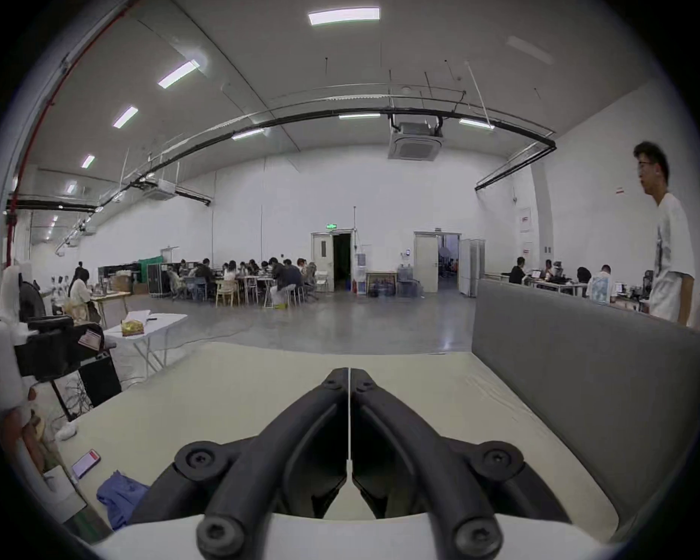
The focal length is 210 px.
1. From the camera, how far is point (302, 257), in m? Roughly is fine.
7.5 meters
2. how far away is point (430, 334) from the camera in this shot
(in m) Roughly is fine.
3.2 meters
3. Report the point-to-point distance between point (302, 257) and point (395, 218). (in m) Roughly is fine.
3.6 meters
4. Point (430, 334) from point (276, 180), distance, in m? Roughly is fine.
7.4 meters
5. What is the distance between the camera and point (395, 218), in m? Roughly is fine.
7.1 meters
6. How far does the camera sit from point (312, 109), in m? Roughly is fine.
4.6 meters
